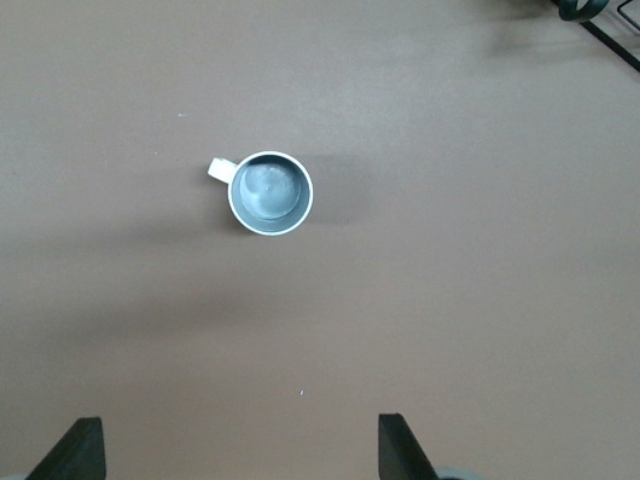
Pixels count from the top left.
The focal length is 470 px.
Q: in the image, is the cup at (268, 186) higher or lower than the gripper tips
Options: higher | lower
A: higher
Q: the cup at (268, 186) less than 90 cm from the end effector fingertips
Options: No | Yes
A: Yes
